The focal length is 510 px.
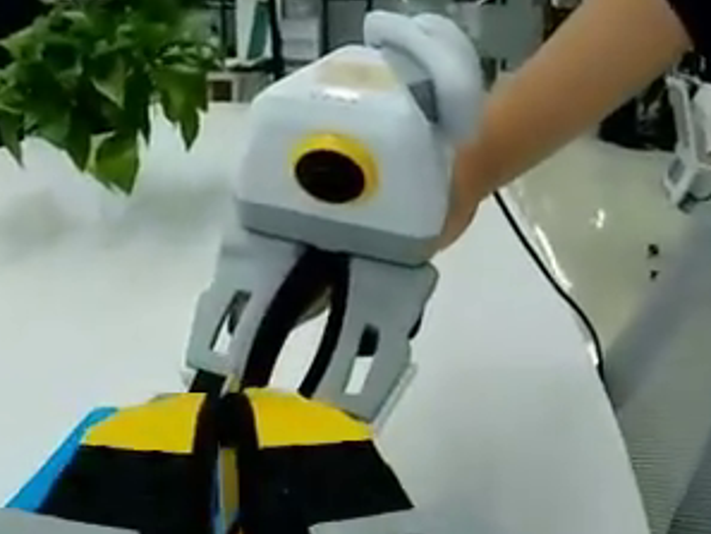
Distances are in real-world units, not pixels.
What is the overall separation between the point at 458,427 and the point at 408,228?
0.222 metres

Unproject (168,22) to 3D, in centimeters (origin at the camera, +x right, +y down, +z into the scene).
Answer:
(-23.9, -32.2, 57.7)

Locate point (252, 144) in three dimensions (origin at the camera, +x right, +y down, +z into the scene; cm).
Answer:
(-3.3, -3.9, 15.7)

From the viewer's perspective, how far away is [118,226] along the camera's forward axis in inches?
24.89

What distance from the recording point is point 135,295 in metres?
0.471

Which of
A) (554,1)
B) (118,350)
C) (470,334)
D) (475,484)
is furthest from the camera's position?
(554,1)

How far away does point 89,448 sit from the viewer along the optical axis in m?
0.076

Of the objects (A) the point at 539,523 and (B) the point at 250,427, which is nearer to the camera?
(B) the point at 250,427

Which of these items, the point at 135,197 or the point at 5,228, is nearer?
the point at 5,228

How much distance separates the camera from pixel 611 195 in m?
3.583

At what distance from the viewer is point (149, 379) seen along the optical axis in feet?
1.185

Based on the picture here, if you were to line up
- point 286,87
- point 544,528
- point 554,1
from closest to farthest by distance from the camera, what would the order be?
point 286,87, point 544,528, point 554,1

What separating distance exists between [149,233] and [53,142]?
17.7 cm

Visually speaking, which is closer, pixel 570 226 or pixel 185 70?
pixel 185 70

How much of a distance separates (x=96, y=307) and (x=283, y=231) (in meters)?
0.340

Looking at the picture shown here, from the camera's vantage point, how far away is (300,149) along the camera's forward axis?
0.150 m

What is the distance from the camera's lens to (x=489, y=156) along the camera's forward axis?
24.5cm

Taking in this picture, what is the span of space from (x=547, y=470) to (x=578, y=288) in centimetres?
223.4

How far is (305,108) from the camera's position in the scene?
14.4 cm

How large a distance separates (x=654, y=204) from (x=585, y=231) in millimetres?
980

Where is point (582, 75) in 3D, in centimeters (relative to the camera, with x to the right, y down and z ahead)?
(13.1, -9.5, 24.6)

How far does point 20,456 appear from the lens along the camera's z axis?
0.859 ft

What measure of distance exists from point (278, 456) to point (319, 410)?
0.022 meters
